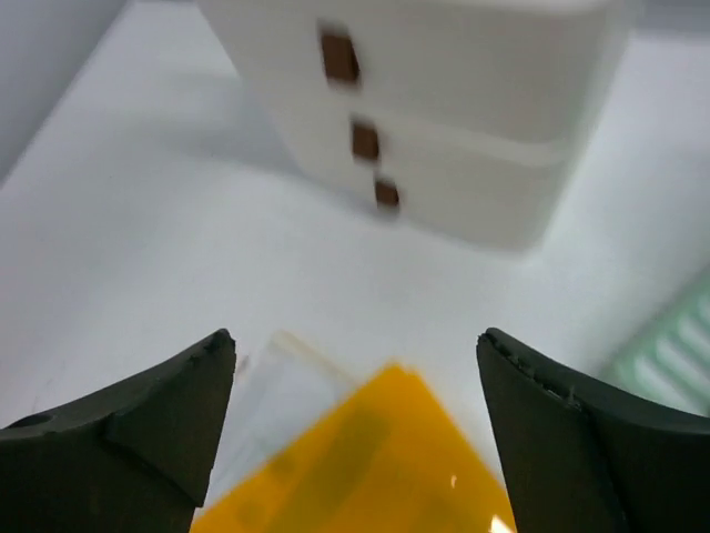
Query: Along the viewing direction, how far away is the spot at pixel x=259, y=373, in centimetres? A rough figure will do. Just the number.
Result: 39
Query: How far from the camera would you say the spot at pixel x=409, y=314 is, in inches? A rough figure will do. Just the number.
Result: 15
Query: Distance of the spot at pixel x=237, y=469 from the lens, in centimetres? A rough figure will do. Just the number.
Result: 37
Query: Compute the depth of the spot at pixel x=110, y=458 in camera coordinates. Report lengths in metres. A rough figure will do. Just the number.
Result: 0.07
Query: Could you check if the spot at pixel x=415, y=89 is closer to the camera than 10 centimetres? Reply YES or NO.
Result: NO.
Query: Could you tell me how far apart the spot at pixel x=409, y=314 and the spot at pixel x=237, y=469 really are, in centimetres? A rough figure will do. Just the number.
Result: 20
